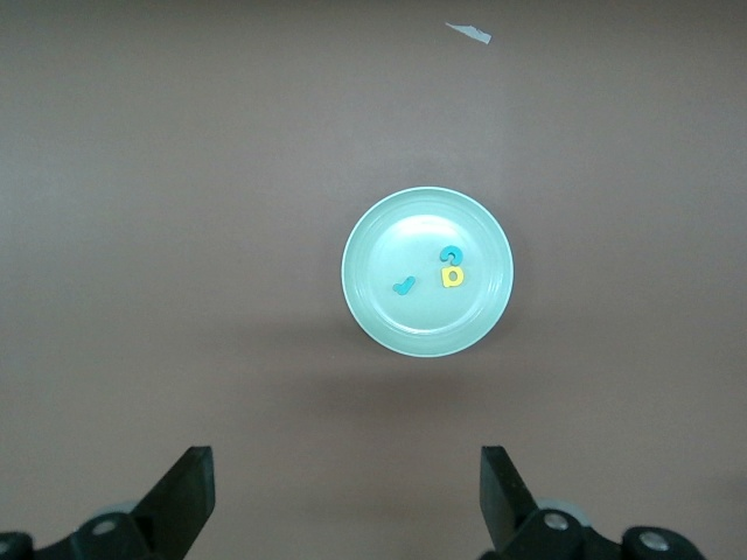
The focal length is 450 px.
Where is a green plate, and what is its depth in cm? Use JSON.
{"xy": [426, 257], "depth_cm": 53.8}
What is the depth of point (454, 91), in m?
0.523
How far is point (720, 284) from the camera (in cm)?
53.1
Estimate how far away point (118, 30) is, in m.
0.534
